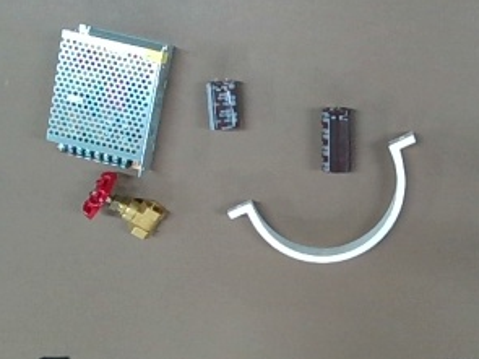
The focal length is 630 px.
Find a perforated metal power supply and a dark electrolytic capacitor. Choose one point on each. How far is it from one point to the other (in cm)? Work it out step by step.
Perforated metal power supply: at (109, 77), depth: about 60.0 cm
Dark electrolytic capacitor: at (336, 117), depth: about 60.4 cm
Difference across the image: about 22.0 cm
Depth difference = 60.4 - 60.0 = 0.4 cm
Straight-line distance = sqrt(difference across the image^2 + depth difference^2) = sqrt(22.0^2 + 0.4^2) = 22.0 cm
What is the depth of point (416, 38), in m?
0.61
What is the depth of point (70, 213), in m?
0.67
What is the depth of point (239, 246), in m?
0.66
